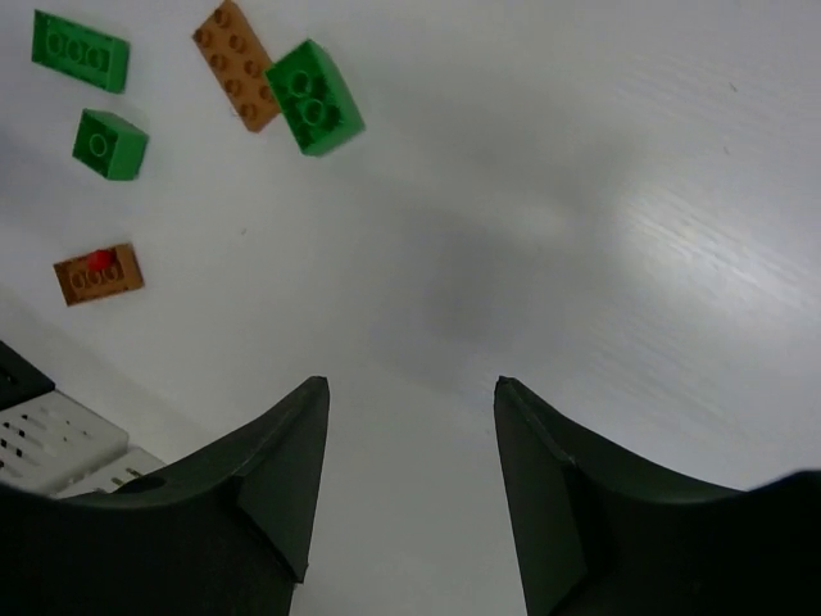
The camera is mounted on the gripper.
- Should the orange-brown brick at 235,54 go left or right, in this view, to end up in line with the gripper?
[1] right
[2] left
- 1
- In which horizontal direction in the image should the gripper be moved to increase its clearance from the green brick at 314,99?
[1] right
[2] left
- 1
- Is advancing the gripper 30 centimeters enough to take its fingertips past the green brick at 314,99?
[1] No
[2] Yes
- 2
